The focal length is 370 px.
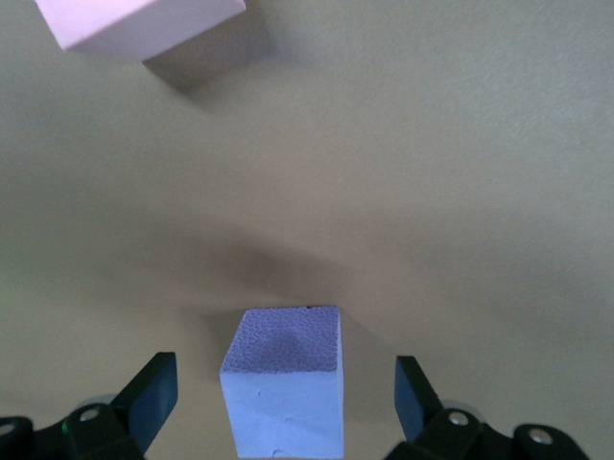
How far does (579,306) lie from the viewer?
213 mm

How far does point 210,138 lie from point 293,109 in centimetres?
4.7

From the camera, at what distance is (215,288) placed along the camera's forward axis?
0.23 meters

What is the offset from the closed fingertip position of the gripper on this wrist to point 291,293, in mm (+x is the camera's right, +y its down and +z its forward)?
(-1, -26, 61)

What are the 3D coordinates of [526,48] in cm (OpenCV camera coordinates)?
(10.1, -8.7, 17.2)

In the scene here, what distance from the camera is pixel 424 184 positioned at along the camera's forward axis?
196 millimetres

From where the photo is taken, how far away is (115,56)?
0.16 metres

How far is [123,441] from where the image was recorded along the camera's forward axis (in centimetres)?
8.7

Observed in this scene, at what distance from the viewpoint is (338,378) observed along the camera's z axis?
16.7 centimetres

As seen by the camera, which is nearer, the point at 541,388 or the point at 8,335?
the point at 541,388

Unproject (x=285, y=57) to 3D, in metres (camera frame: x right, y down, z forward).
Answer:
(-0.012, -0.087, 0.182)

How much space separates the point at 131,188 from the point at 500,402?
264 mm

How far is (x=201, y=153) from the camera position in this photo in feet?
0.66

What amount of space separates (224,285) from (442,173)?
0.462 feet

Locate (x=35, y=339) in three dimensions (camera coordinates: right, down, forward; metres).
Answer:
(-0.190, 0.073, 0.255)

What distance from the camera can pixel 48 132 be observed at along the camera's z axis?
0.20m

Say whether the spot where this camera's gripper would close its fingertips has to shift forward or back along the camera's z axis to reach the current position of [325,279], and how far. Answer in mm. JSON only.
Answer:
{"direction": "forward", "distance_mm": 56}

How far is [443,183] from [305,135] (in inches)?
3.02

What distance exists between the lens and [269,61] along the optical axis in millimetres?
183

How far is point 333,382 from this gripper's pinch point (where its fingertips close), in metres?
0.02

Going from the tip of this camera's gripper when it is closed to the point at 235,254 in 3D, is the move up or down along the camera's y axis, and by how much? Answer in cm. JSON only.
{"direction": "up", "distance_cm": 5.0}

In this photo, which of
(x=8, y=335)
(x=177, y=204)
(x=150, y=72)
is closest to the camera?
(x=150, y=72)

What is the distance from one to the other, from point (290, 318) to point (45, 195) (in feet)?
0.53

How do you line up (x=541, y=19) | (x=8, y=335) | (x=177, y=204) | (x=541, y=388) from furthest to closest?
(x=8, y=335)
(x=541, y=388)
(x=177, y=204)
(x=541, y=19)

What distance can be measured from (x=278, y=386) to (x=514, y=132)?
0.17 meters

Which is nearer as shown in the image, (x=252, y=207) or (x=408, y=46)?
(x=408, y=46)

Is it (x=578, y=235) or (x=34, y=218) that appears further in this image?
(x=34, y=218)
